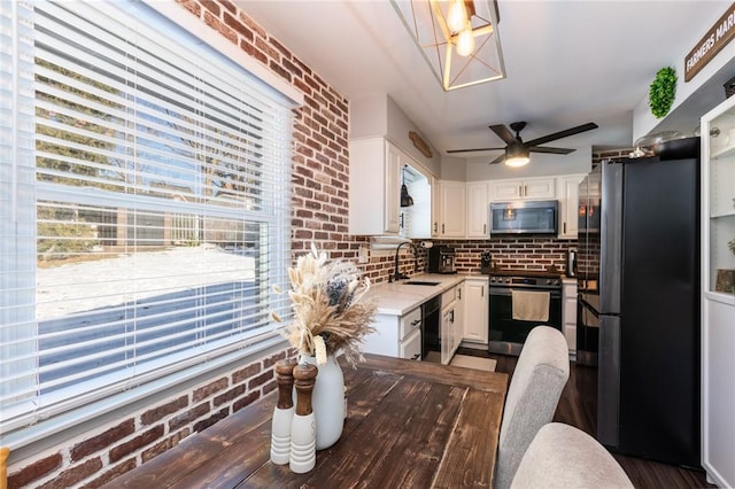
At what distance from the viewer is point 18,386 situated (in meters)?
0.95

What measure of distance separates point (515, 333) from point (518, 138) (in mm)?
2168

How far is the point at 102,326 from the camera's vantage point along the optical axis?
1.15 meters

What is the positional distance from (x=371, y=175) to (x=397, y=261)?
1.32 m

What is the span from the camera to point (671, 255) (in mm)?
1975

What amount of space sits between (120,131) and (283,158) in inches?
35.3

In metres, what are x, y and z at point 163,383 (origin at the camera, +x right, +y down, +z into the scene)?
(-0.78, 0.53, 1.28)

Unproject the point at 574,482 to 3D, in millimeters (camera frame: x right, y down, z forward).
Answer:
(293, 336, 474)

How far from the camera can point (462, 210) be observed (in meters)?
4.48

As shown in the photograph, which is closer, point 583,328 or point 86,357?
point 86,357

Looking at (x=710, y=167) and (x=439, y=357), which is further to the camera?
(x=439, y=357)

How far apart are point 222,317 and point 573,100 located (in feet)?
9.89

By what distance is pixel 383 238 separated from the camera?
3336 mm

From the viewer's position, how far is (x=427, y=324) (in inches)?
106

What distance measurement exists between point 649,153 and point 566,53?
82 centimetres

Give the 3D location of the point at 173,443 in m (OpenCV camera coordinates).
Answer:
(-0.77, 0.79, 1.33)

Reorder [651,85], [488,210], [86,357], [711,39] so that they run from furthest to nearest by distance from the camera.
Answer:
[488,210]
[651,85]
[711,39]
[86,357]

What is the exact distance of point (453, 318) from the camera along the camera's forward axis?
359 centimetres

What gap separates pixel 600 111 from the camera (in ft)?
9.63

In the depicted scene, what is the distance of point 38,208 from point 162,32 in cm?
83

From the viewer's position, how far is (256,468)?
786 mm

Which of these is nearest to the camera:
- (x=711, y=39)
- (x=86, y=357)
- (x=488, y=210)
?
(x=86, y=357)
